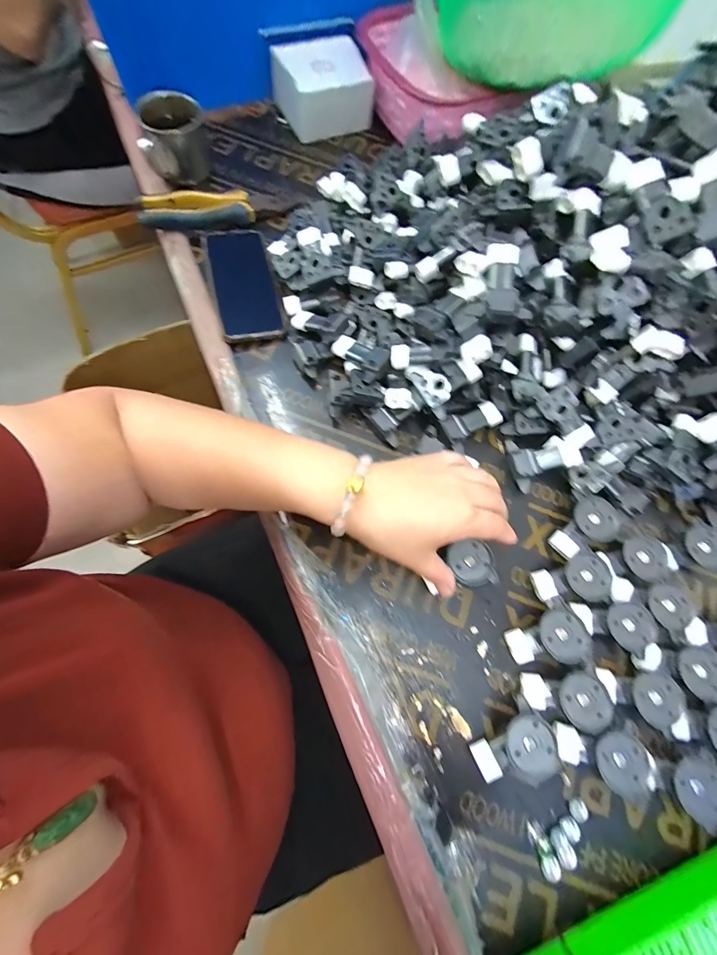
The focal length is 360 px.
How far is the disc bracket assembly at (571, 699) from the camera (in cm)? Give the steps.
Edge pixels: (521, 675), (614, 715)
Real span parallel to the image plane ≈ 8.9 cm
Apparent span = √((614 − 521)² + (715 − 675)²) = 101 px
Distance from the camera = focal length × real span / apparent span = 360 × 8.9 / 101 = 31.7 cm
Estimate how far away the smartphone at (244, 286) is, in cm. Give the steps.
Edge pixels: (228, 231), (259, 340)
Real span parallel to the image plane ≈ 14.0 cm
Apparent span = √((259 − 228)² + (340 − 231)²) = 113 px
Distance from the camera = focal length × real span / apparent span = 360 × 14.0 / 113 = 44.6 cm
